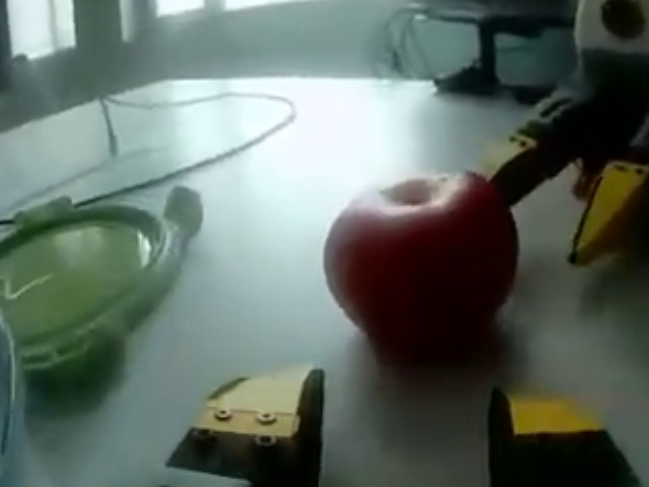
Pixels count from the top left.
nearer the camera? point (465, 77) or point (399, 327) point (399, 327)
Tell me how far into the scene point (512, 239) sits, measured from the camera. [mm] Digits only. 138
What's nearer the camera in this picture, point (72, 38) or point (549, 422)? point (549, 422)
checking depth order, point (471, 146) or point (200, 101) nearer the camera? point (471, 146)
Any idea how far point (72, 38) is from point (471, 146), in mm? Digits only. 2881
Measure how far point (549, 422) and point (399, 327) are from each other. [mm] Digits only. 60
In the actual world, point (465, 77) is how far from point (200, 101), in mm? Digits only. 442
